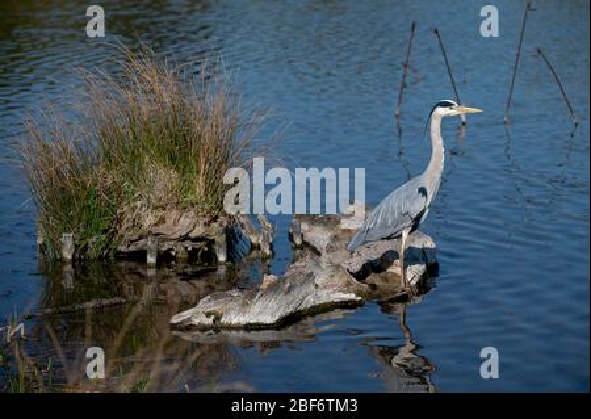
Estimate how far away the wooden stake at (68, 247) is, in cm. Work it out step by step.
Edge pixels: (67, 232), (67, 261)
Physical size ≈ 31.0 cm
Apparent size = 261 − 232 = 29 px
Focal length ≈ 1060 px
Distance from the camera = focal length × physical size ÷ apparent size = 1060 × 31.0 ÷ 29 = 1133.1 cm
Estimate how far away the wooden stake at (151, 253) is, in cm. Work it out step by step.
Edge pixels: (152, 235), (151, 266)
Physical size ≈ 33.8 cm
Apparent size = √((152 − 151)² + (266 − 235)²) = 31 px
Distance from the camera = focal length × physical size ÷ apparent size = 1060 × 33.8 ÷ 31 = 1155.7 cm
